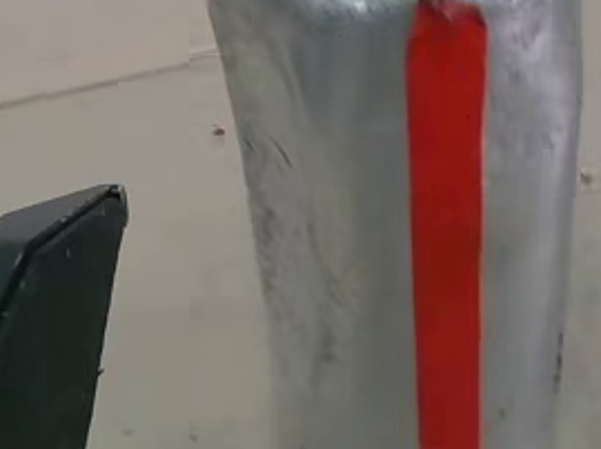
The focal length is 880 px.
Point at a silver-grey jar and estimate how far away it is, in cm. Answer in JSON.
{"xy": [392, 1], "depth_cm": 9.7}
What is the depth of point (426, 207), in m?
0.110
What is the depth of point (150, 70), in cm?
29.6
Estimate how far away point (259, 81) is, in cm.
11.1
